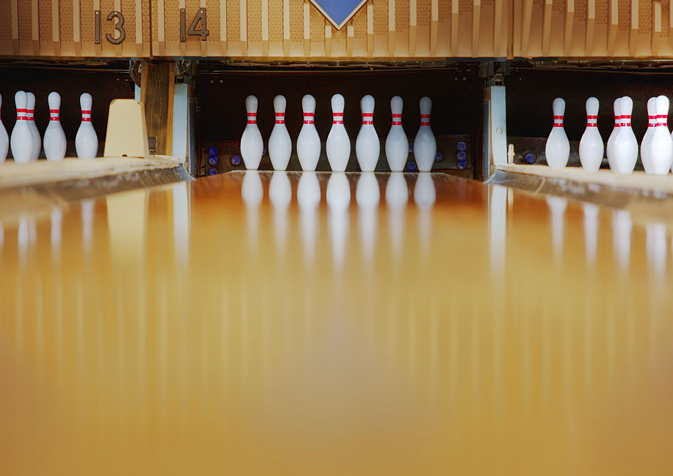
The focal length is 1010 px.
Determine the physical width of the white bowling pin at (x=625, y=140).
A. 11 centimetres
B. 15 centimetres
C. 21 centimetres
A
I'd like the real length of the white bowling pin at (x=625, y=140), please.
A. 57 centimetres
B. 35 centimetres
B
